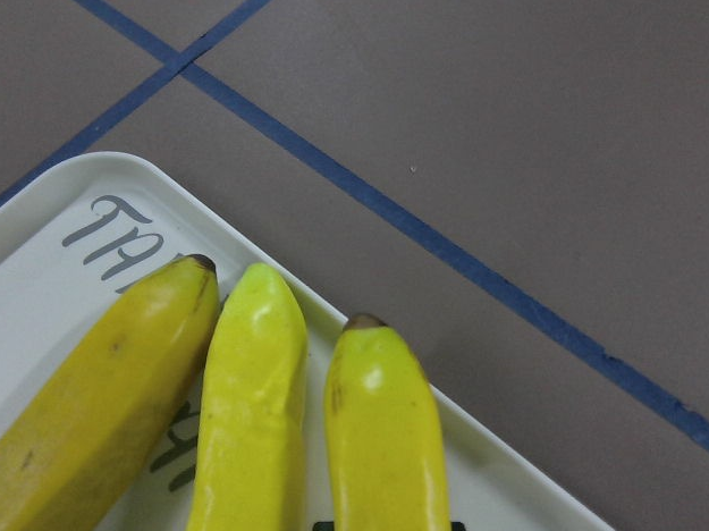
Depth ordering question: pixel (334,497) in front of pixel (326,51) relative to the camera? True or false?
True
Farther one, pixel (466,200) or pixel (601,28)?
Pixel (601,28)
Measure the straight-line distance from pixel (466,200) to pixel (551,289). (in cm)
5 cm
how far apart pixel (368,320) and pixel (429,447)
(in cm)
5 cm
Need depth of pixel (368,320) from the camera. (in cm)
17 cm
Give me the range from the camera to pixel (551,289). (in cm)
21 cm
